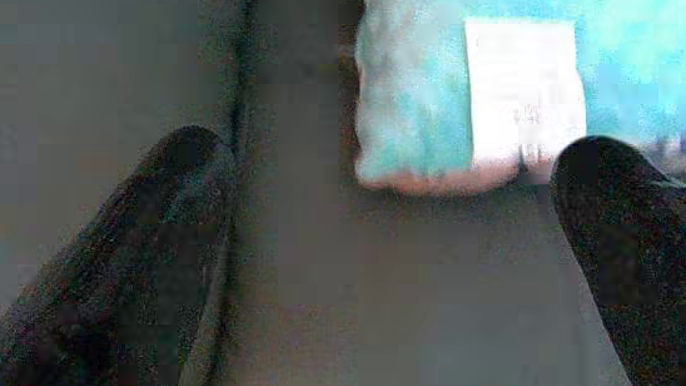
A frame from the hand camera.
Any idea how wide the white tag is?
~2.0 inches
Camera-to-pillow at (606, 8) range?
~9.1 inches
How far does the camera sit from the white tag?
~8.5 inches
